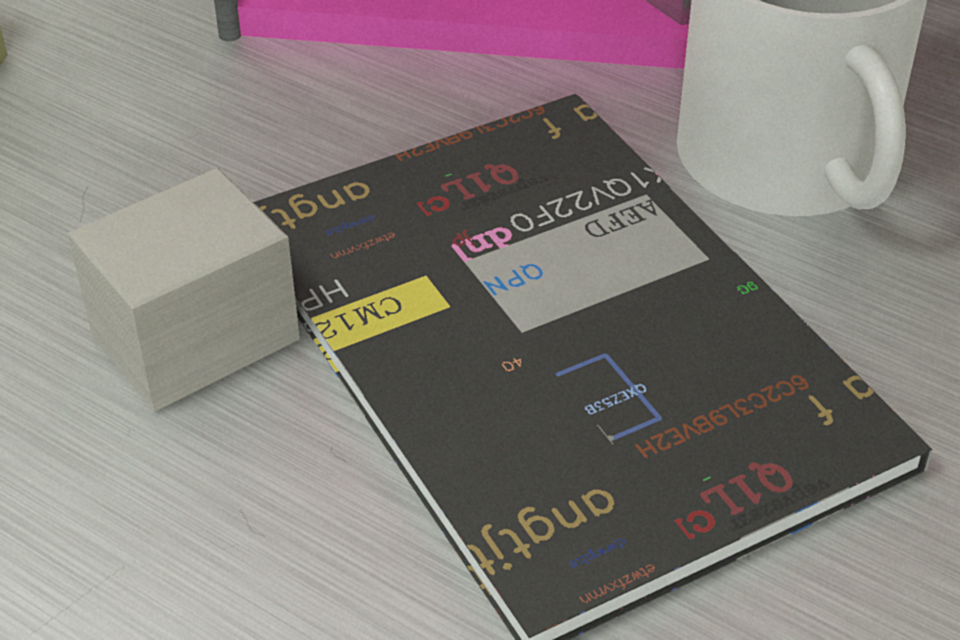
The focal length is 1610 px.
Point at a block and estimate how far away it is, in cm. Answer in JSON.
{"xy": [186, 287], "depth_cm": 51.9}
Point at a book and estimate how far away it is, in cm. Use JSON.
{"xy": [577, 367], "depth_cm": 54.4}
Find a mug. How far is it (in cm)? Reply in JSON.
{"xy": [797, 101], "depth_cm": 58.1}
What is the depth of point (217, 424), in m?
0.541
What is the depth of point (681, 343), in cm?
55.2
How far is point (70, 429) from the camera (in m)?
0.539
